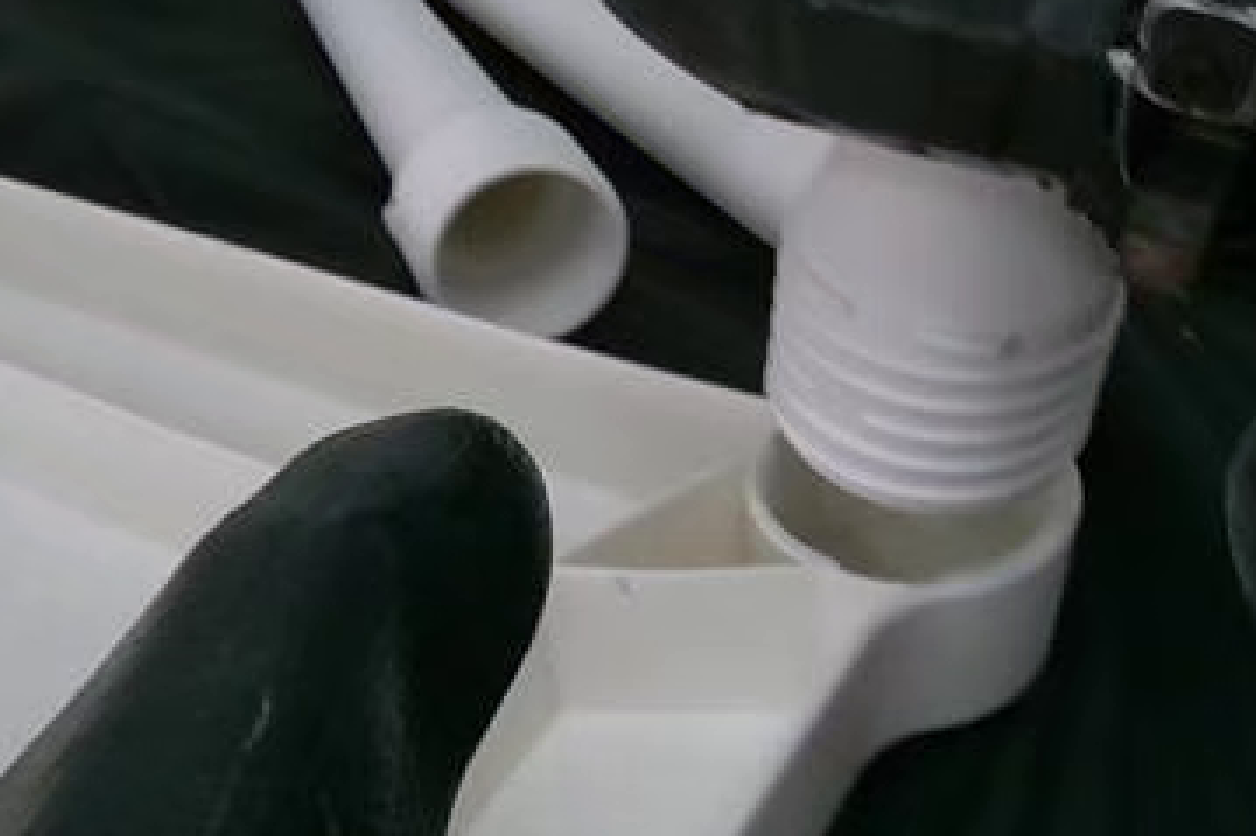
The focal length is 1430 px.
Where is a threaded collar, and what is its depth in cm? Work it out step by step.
Position in the image: (939, 344)
Edges: (773, 302), (1105, 373)
Apparent size = sqrt((1105 - 773)**2 + (373 - 302)**2) = 340 px
True size ~ 5.3 cm
Distance = focal length * true size / apparent size = 1430 * 5.3 / 340 = 22.3 cm
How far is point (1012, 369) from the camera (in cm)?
21.1
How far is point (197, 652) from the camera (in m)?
0.066
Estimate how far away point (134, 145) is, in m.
0.450
